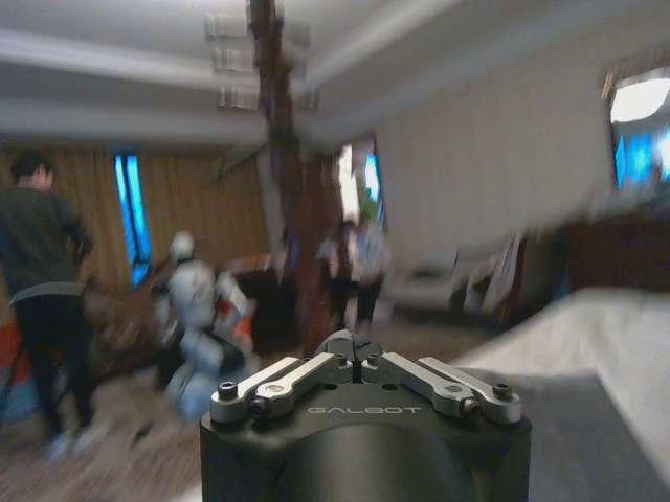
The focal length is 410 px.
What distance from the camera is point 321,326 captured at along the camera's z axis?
37.95 inches
